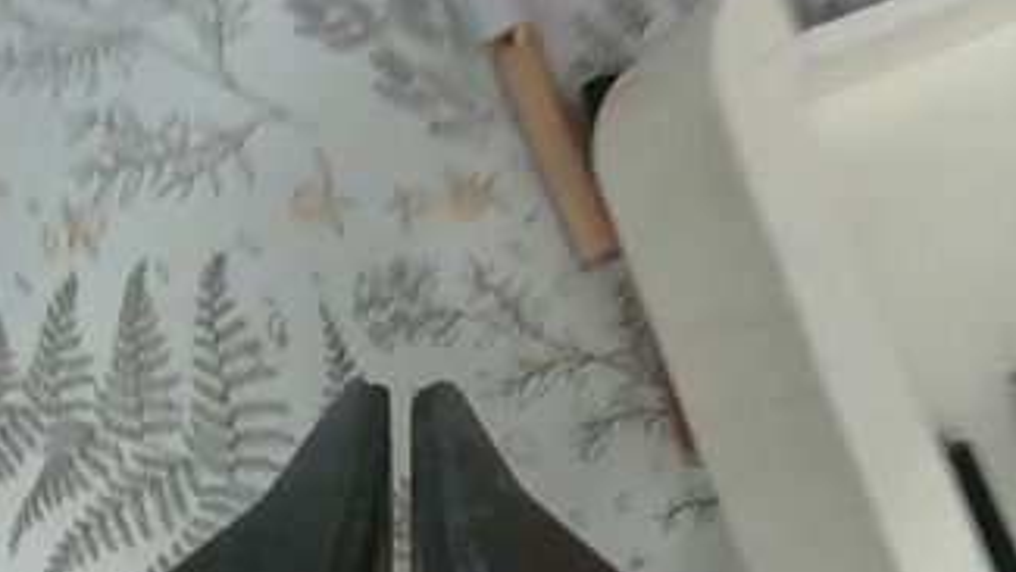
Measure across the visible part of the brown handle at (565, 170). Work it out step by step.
Actual size ≈ 6.5 cm
Opposite edges: (506, 32), (602, 256)
Size in the image = √((602 - 506)² + (256 - 32)²) = 244 px
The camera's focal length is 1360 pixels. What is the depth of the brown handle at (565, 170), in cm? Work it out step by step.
Distance from the camera = focal length · actual size / size in the image = 1360 · 6.5 / 244 = 36.2 cm
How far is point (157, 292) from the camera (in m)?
0.343
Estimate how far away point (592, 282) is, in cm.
35.9
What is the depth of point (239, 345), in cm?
34.3
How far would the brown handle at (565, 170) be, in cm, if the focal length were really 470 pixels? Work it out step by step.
Distance from the camera = focal length · actual size / size in the image = 470 · 6.5 / 244 = 12.5 cm
